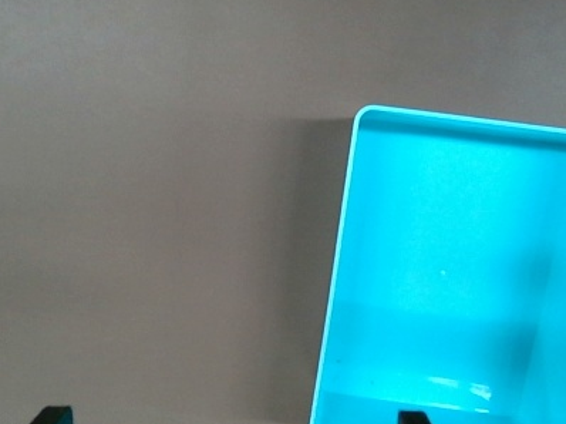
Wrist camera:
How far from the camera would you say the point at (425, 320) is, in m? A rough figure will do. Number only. 0.55
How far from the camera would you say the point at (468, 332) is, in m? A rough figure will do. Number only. 0.55
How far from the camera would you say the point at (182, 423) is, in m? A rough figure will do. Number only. 0.59
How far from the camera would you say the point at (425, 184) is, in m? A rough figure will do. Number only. 0.53
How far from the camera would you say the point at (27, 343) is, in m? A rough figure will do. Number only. 0.58
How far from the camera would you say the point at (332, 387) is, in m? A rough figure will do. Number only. 0.57
